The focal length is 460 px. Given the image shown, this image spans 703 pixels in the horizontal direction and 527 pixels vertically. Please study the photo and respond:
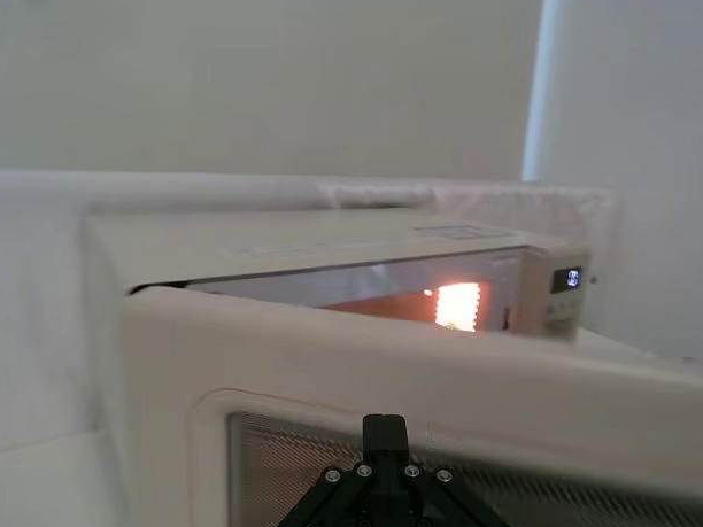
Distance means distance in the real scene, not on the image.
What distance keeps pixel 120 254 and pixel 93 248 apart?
0.117 meters

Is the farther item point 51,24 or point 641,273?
point 641,273

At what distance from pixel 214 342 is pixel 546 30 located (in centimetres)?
113.1

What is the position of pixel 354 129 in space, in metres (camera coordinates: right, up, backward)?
(0.005, 0.233, -0.791)

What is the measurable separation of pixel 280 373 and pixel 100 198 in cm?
37.4

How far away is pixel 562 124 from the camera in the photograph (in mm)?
1055

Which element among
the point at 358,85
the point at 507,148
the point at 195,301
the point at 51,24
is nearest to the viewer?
the point at 195,301

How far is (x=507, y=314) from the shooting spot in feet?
1.412

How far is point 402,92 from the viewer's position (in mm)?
837

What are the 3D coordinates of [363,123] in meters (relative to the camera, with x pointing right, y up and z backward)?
(0.021, 0.246, -0.800)

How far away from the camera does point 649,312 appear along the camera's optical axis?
951 millimetres

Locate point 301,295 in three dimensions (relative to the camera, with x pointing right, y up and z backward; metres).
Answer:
(-0.031, -0.020, -0.287)

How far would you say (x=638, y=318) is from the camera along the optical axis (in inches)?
38.14

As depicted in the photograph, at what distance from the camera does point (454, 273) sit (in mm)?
374

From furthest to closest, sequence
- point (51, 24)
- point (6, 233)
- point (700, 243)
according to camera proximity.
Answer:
point (700, 243) → point (51, 24) → point (6, 233)

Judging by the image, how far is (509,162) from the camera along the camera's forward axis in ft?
3.534

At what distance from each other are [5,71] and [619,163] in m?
1.061

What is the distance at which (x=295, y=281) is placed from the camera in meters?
0.284

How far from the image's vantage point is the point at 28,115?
52.5 centimetres

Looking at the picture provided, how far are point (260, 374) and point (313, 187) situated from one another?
42.8 cm

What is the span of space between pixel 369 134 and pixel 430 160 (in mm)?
167

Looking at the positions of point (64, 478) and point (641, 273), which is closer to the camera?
point (64, 478)

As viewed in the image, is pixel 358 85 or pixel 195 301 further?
pixel 358 85
